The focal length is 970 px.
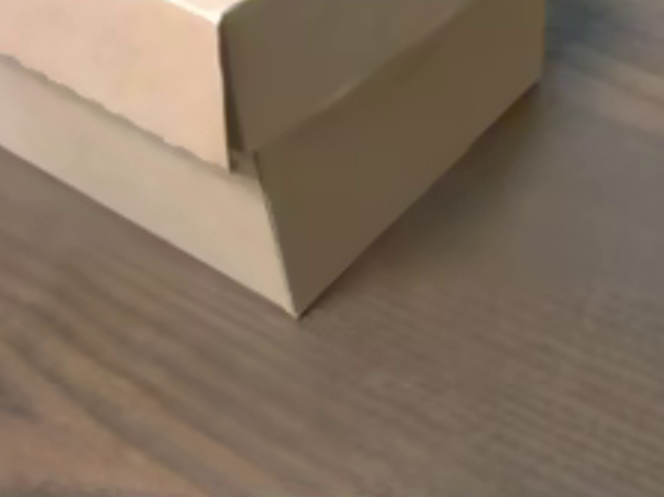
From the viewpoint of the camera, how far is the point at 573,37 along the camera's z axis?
0.360 metres

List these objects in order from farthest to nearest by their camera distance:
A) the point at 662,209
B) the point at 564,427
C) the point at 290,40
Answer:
1. the point at 662,209
2. the point at 564,427
3. the point at 290,40

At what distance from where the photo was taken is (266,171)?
24.1 cm

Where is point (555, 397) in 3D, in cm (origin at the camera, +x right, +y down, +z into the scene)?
(6.0, 4.0, 25.5)

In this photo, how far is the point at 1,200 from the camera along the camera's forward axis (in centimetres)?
33.2

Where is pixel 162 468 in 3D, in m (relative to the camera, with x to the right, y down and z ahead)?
(-0.041, 0.056, 0.258)

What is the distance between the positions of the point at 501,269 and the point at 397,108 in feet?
0.188

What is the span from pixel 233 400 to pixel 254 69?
94 millimetres

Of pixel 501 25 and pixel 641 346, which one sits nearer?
pixel 641 346

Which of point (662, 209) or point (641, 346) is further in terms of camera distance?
point (662, 209)

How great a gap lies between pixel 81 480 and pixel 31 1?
0.384 ft

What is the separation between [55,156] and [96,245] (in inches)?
1.25

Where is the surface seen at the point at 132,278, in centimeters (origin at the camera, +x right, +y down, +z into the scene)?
(-5.6, 0.9, 30.3)

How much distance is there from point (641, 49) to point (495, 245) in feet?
0.374

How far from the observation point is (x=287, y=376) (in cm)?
27.2

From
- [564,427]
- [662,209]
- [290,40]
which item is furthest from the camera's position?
[662,209]

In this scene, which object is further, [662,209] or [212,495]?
[662,209]

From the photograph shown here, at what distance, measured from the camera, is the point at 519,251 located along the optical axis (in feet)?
0.955

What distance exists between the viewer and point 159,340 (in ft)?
0.937

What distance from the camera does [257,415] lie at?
0.867 feet

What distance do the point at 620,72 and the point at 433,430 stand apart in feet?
0.534

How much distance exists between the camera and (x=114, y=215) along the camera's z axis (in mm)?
321

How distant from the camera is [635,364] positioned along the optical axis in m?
0.258
